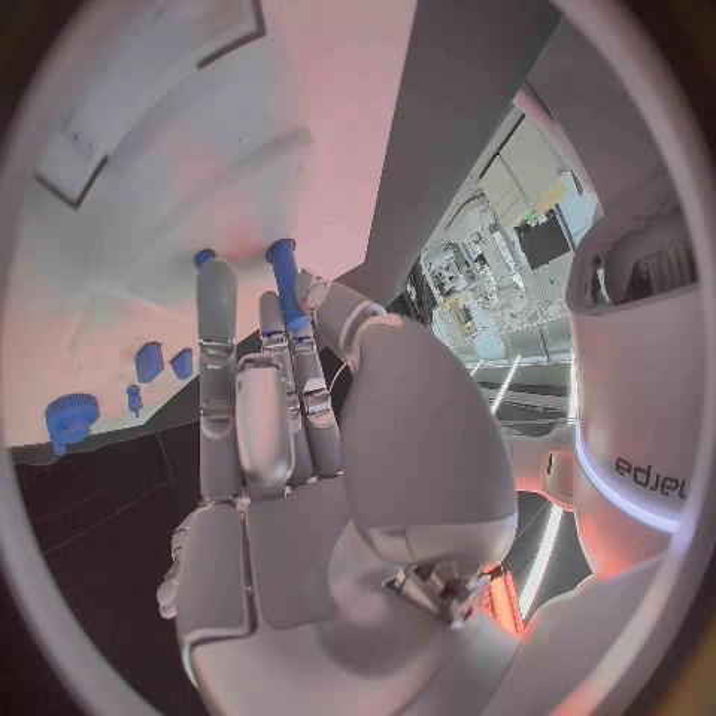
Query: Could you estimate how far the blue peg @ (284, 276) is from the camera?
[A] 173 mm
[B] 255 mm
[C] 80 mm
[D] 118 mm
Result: D
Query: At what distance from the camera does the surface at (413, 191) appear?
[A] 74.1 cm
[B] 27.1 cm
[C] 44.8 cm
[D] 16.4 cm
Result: D
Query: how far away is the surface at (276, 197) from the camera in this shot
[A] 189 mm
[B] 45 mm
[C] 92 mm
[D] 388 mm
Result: C
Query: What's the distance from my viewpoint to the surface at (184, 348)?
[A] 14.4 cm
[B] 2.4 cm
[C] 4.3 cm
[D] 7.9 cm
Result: A
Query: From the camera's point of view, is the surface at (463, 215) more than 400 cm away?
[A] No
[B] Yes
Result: A
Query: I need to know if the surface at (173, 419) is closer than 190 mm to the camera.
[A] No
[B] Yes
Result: A
